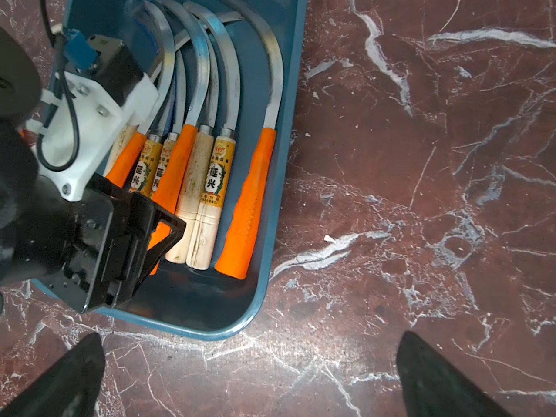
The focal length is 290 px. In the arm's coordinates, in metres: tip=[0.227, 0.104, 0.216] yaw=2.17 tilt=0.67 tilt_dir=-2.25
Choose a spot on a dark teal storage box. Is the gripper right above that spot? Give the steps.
Dark teal storage box: pixel (293, 59)
Where the gripper would land: (296, 272)
Offset right in the image: about 0.007 m
Offset up in the image: about 0.168 m
Image right, in the arm's axes = (cos(yaw), sin(yaw)) = (cos(2.17), sin(2.17)) = (-0.564, 0.826)
Image up, in the arm's axes = (-sin(yaw), cos(yaw)) = (-0.826, -0.564)
Move = offset right * image right + offset up * image up = 0.007 * (-0.564, 0.826) + 0.168 * (-0.826, -0.564) = (-0.143, -0.089) m
Target = tip + move = (0.227, 0.104) + (-0.143, -0.089) = (0.084, 0.015) m
Length of the move = sqrt((-0.143)^2 + (-0.089)^2) = 0.168 m
Lined up (within 0.02 m)? 0.168 >= 0.02, so no
